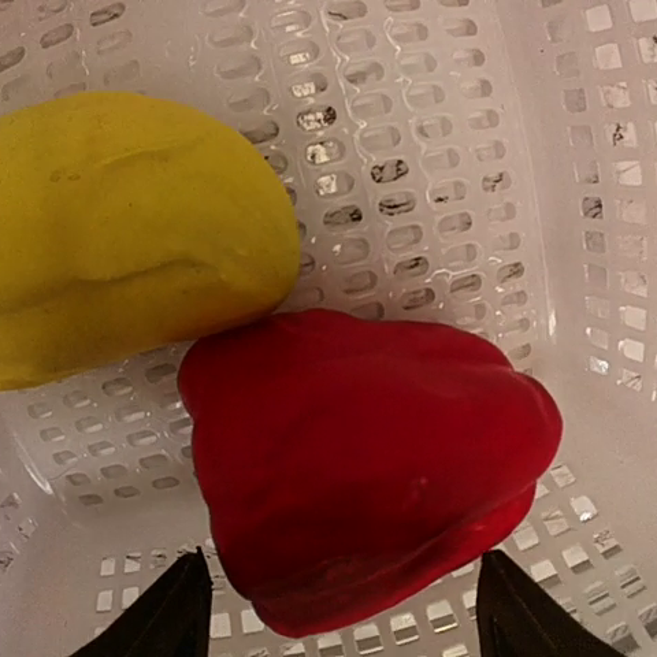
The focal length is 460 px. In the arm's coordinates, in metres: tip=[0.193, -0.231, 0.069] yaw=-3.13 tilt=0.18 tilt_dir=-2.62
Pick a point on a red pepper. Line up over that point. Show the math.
Red pepper: pixel (371, 455)
Going straight down, the gripper lands at: (342, 577)
Gap right in the picture: about 0.005 m
Gap up in the picture: about 0.036 m
Picture right, in the arm's axes = (cos(yaw), sin(yaw)) = (cos(-3.13), sin(-3.13)) = (-1.000, -0.012)
Picture up, in the arm's axes = (-sin(yaw), cos(yaw)) = (0.012, -1.000)
Move = gap right * picture right + gap up * picture up = 0.005 * (-1.000, -0.012) + 0.036 * (0.012, -1.000) = (-0.005, -0.036) m
New position = tip + move = (0.193, -0.231) + (-0.005, -0.036) = (0.188, -0.267) m
Distance to move = sqrt((-0.005)^2 + (-0.036)^2) = 0.036 m
Lined up already (within 0.02 m)? 0.036 >= 0.02, so no
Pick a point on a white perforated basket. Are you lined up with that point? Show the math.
White perforated basket: pixel (574, 218)
Going straight down, the gripper lands at: (342, 577)
Gap right in the picture: about 0.080 m
Gap up in the picture: about 0.072 m
Picture right, in the arm's axes = (cos(yaw), sin(yaw)) = (cos(-3.13), sin(-3.13)) = (-1.000, -0.012)
Picture up, in the arm's axes = (-sin(yaw), cos(yaw)) = (0.012, -1.000)
Move = gap right * picture right + gap up * picture up = 0.080 * (-1.000, -0.012) + 0.072 * (0.012, -1.000) = (-0.079, -0.073) m
New position = tip + move = (0.193, -0.231) + (-0.079, -0.073) = (0.114, -0.304) m
Distance to move = sqrt((-0.079)^2 + (-0.073)^2) = 0.108 m
Lined up (within 0.02 m)? 0.108 >= 0.02, so no
